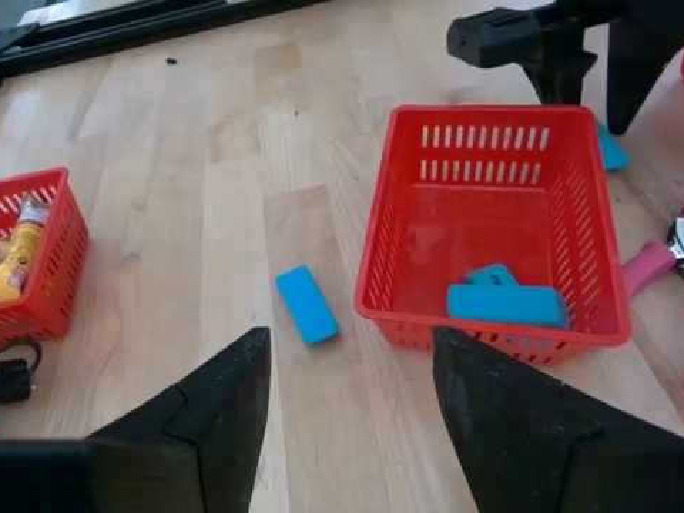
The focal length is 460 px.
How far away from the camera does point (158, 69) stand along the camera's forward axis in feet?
1.573

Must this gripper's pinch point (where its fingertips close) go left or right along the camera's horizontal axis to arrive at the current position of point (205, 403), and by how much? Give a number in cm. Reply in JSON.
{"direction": "left", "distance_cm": 2.1}

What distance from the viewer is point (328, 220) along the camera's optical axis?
0.324 meters

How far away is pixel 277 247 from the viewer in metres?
0.314

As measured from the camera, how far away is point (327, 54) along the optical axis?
454 mm

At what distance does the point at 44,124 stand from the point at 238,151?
8.96 inches

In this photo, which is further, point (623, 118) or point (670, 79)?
point (670, 79)

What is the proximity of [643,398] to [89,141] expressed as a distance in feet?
1.511

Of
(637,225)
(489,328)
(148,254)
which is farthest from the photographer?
(148,254)

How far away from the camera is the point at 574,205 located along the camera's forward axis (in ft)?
0.869

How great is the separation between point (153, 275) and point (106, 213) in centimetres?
8.7

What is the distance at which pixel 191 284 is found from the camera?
0.994 feet

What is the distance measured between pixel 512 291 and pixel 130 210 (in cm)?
28.3

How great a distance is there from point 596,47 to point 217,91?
0.336 metres

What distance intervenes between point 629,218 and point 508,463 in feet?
0.896

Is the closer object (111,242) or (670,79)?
(111,242)

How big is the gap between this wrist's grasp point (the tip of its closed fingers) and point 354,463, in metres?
0.142

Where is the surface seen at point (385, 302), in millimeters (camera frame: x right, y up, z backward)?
(23, -25, -255)

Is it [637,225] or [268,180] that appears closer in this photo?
[637,225]

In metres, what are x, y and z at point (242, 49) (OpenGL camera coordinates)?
(-0.106, 0.220, -0.483)

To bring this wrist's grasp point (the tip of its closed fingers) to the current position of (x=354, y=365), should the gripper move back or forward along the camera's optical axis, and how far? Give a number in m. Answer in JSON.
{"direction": "forward", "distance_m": 0.147}

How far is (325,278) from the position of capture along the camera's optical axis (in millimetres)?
295

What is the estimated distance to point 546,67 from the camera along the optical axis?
0.277 metres

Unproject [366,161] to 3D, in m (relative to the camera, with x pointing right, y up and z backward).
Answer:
(0.018, 0.072, -0.355)

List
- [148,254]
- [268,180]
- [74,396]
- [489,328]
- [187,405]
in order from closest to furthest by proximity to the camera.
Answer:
[187,405] < [489,328] < [74,396] < [148,254] < [268,180]

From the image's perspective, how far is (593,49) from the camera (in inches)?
15.91

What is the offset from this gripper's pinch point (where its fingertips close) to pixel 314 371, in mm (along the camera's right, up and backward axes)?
(-18, -44, -148)
